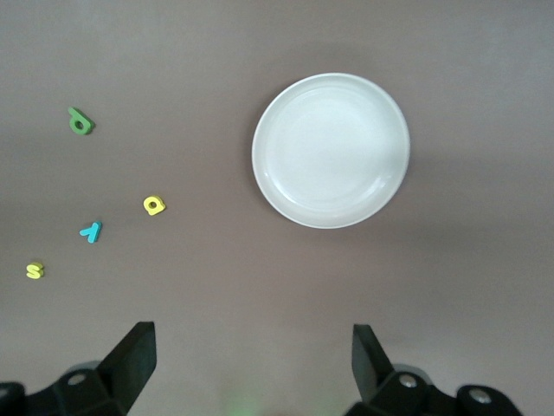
Query: What depth does the camera see point (54,227) at?
A. 49.2 cm B. 75.3 cm
Result: A
Query: Point (389,81) closer than 80 cm to the lens?
A. No B. Yes
Result: B
Query: At what distance from the camera does point (467,191) appear?
A. 46.4 cm B. 74.9 cm
Result: A
